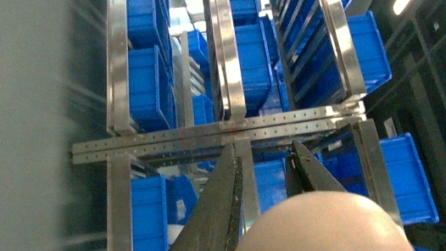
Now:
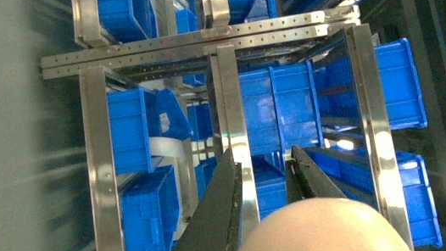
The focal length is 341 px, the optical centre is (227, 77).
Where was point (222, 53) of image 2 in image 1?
[239, 145]
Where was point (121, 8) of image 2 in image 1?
[149, 101]
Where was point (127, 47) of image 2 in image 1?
[152, 136]
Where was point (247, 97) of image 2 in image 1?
[261, 188]
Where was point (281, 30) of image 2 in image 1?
[293, 123]
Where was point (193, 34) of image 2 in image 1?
[212, 125]
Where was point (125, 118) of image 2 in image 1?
[145, 205]
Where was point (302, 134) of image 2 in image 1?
hidden
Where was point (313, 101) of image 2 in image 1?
hidden
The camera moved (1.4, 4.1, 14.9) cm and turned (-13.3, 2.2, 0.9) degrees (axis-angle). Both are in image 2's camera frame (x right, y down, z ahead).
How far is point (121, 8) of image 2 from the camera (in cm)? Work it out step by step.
In image 1: (149, 101)
Lens distortion: small
Corrected for the turn = (149, 101) rotated by (13.3, -2.2, -0.9) degrees = (134, 23)
Parallax in y = 23 - 8 = 15 px
Pixels from centre = 23 - 77 = -54 px
Depth = (focal length * move down - pixels from centre * move ahead) / parallax = (341 * 4.1 - (-54) * 14.9) / 15 = (1398.1 - (-804.6)) / 15 = 2202.7 / 15 = 146.8 cm
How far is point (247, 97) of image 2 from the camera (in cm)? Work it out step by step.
In image 1: (261, 188)
Lens distortion: small
Corrected for the turn = (261, 188) rotated by (13.3, -2.2, -0.9) degrees = (248, 105)
Parallax in y = 105 - 97 = 8 px, too small to triangulate
Depth: about 142.0 cm
